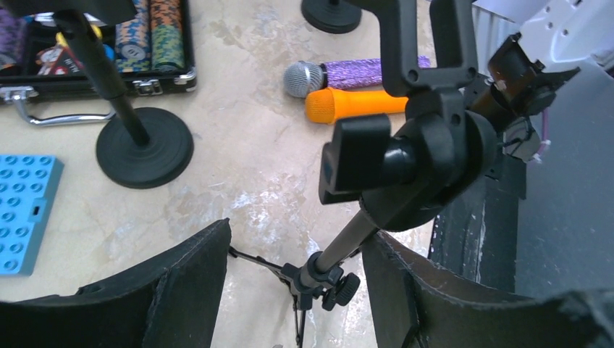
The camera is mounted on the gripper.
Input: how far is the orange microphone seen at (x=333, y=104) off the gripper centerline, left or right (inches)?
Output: 1.5 in to the right to line up with the orange microphone seen at (x=333, y=104).
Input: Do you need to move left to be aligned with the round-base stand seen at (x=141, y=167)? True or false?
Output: true
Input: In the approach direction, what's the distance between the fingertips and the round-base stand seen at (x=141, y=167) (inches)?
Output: 6.7 in in the pointing direction.
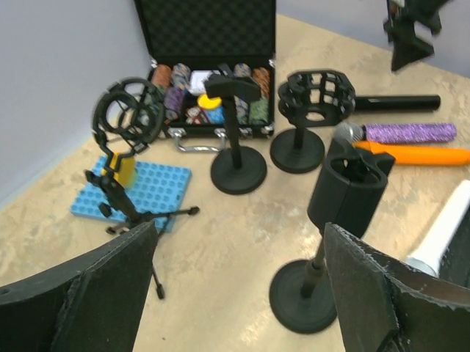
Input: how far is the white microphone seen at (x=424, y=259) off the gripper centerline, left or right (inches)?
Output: 10.1 in to the right to line up with the white microphone seen at (x=424, y=259).
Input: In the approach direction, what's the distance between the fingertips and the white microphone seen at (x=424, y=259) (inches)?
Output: 5.4 in in the pointing direction.
